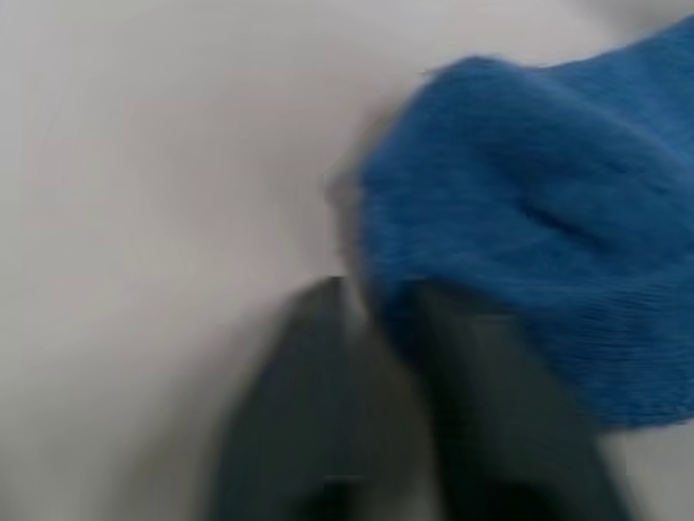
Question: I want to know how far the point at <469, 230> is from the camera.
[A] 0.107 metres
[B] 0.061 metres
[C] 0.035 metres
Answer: A

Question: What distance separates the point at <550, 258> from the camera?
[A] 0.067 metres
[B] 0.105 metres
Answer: B

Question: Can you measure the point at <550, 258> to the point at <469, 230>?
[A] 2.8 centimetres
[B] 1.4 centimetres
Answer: B

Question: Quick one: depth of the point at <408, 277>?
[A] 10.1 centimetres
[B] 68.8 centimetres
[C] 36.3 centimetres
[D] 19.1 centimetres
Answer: A

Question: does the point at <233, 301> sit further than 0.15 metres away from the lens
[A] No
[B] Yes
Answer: A

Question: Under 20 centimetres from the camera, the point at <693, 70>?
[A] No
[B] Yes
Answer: B

